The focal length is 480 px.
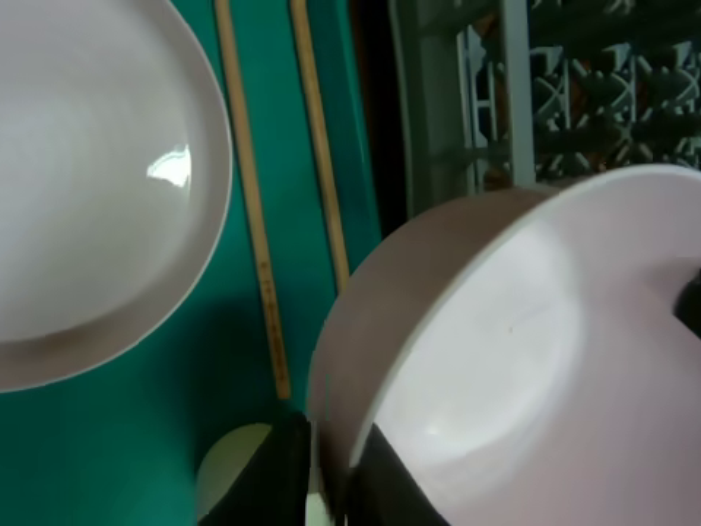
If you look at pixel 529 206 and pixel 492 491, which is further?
pixel 492 491

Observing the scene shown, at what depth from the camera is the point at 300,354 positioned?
9.71 inches

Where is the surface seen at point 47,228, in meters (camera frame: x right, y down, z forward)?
(-0.129, -0.015, 0.195)

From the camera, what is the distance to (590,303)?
13.6cm

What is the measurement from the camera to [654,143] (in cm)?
30.4

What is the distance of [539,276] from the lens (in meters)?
0.131

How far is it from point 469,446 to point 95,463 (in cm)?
17.8

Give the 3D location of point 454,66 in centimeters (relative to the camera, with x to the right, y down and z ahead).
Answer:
(4.2, -8.0, 19.5)

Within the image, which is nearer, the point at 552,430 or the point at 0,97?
the point at 552,430

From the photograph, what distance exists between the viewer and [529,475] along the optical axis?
14.1 centimetres

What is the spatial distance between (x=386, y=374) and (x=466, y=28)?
0.164 metres

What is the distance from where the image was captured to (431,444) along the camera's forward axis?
13.5 centimetres

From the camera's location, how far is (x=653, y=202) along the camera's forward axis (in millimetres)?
104

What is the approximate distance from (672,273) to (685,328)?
0.058 ft

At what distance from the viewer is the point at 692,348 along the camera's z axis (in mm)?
130

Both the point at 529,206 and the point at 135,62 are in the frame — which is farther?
the point at 135,62

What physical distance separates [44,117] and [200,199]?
71 millimetres
